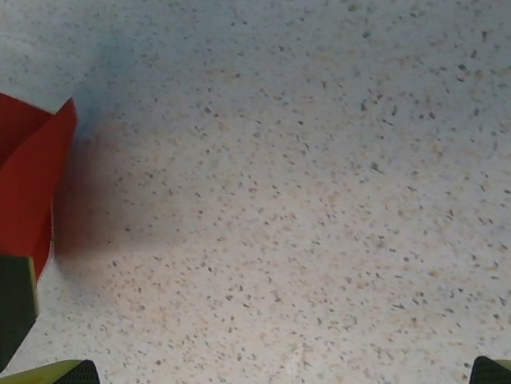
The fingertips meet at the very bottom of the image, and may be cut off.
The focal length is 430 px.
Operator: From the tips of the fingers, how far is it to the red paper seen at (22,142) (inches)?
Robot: 9.7 inches
